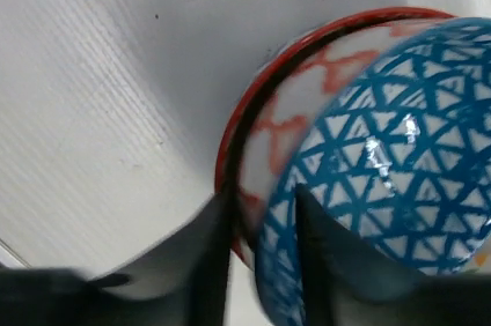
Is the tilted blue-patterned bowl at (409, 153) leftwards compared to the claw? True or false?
False.

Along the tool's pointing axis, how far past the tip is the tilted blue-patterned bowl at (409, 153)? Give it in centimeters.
3.3 cm.

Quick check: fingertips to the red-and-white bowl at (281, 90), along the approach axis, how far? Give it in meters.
0.018 m.

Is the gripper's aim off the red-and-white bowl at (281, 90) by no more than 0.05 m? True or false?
True.

